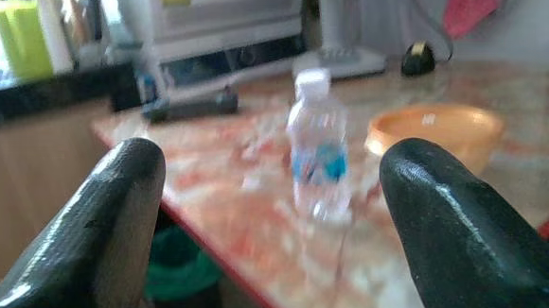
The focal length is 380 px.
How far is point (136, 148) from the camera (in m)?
0.098
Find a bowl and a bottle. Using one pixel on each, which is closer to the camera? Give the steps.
Bowl: at (434, 134), depth: about 40.6 cm
Bottle: at (319, 150), depth: about 33.3 cm
Compare the depths: 33.3 < 40.6
Closer to the camera: bottle
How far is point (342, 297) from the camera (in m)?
0.262
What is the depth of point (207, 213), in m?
0.405
